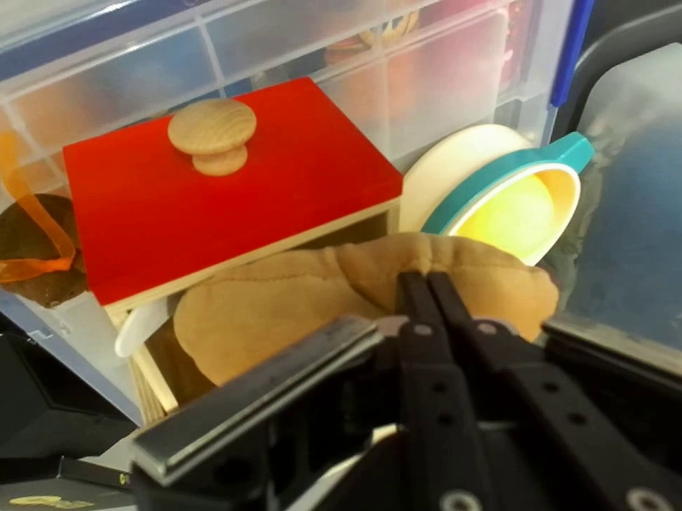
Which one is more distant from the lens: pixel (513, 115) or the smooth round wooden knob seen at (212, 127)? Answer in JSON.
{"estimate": "pixel (513, 115)"}

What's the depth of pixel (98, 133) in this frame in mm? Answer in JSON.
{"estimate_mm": 228}

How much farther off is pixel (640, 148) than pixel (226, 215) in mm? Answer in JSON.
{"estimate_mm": 254}

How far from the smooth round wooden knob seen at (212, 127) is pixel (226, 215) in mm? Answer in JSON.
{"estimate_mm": 33}

